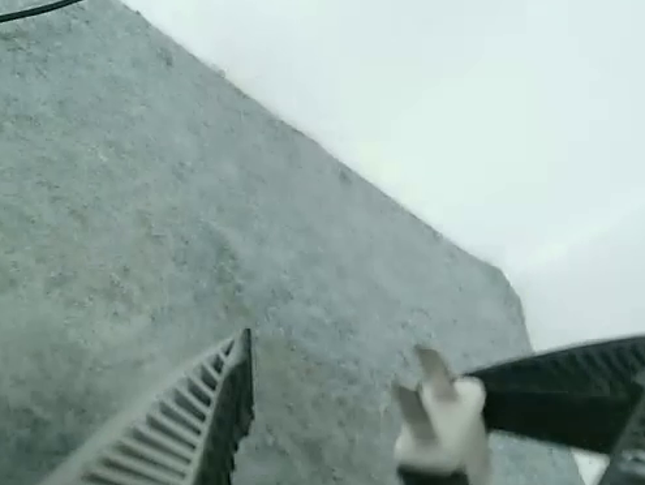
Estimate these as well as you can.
Query: Camera distance of point 103,303 (cm)?
Result: 23.3 cm.
Query: Camera distance of point 141,239 (cm)?
Result: 25.8 cm.
Query: Camera distance of point 184,464 (cm)?
Result: 8.8 cm.
Query: Camera distance of point 0,309 (cm)?
Result: 20.2 cm.
Query: Camera distance of point 327,352 (cm)?
Result: 33.2 cm.
Query: Camera distance of point 69,223 (cm)?
Result: 23.4 cm.
Query: Camera distance of point 602,374 (cm)?
Result: 13.4 cm.
